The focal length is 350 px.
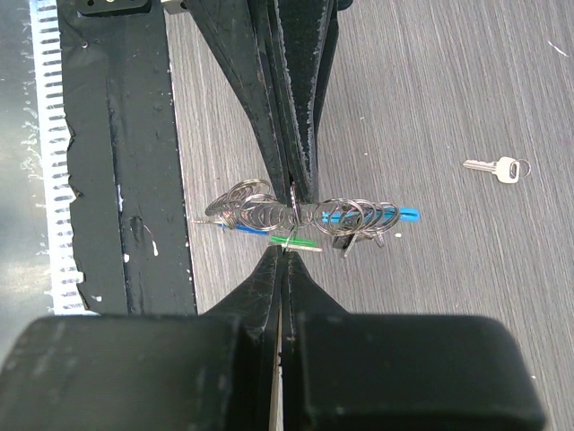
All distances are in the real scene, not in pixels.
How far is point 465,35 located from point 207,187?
0.944 feet

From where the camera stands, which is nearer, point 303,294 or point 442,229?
point 303,294

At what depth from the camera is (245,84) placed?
108 millimetres

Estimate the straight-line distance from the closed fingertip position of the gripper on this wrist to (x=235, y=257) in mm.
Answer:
175

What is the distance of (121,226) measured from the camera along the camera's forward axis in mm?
319

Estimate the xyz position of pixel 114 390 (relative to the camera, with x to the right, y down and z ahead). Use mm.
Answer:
(-15, 15, 30)

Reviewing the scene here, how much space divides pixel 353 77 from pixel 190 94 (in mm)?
156

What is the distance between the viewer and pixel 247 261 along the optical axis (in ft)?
1.041

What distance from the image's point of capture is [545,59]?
33.5 cm

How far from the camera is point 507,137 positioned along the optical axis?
32.8 cm

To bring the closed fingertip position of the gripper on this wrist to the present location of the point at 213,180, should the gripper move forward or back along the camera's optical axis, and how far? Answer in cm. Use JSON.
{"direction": "forward", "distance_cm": 17.4}

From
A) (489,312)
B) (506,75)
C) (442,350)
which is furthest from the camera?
(506,75)

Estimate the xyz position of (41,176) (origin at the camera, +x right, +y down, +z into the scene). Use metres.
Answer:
(-0.229, -0.036, 0.323)

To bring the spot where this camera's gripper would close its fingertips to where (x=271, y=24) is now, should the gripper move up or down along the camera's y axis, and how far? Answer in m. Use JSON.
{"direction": "up", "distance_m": 0.071}

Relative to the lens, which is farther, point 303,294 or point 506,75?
point 506,75

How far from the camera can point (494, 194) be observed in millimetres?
323

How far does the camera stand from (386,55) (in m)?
0.334

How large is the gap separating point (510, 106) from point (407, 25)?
0.411 ft

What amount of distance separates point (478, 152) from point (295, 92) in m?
0.279

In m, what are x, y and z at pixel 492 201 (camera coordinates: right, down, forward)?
(0.189, -0.013, 0.322)

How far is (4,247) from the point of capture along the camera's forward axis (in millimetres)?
318

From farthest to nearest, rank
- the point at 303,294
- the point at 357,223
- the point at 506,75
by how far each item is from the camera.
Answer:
the point at 506,75
the point at 357,223
the point at 303,294

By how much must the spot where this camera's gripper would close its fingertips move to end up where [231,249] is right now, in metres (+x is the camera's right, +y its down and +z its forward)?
(-0.048, 0.013, 0.169)

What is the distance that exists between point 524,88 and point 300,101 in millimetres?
324

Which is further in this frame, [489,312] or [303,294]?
[489,312]

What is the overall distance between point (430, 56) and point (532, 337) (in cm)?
27.5

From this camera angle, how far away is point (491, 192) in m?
0.323
